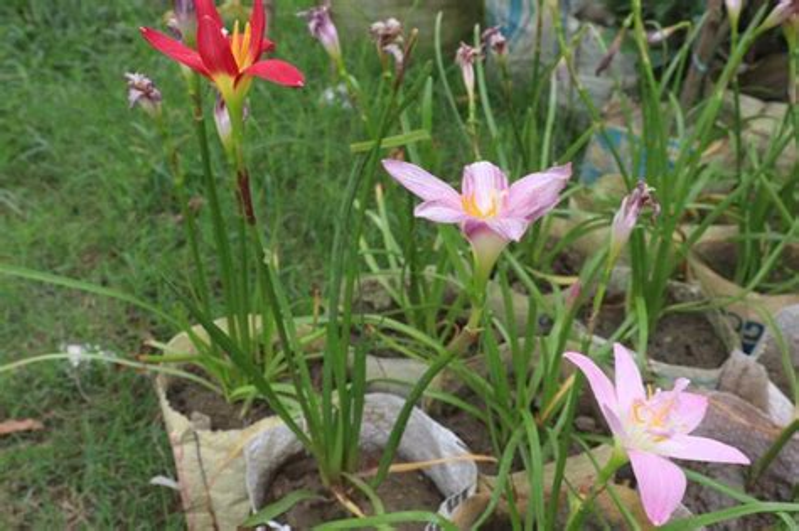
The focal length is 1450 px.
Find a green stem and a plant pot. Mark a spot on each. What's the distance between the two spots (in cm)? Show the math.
Green stem: at (214, 203), depth ≈ 77.2 cm
Plant pot: at (371, 439), depth ≈ 81.5 cm
Offset in the image plane ≈ 15.5 cm
Depth offset = 81.5 - 77.2 = 4.3 cm
Distance = √(offset in the image plane² + depth offset²) = √(15.5² + 4.3²) = 16.1 cm
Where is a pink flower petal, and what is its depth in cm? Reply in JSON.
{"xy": [702, 450], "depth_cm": 60.4}
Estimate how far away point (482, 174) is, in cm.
63.2
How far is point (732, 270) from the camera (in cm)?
98.8
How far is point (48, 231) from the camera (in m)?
1.111
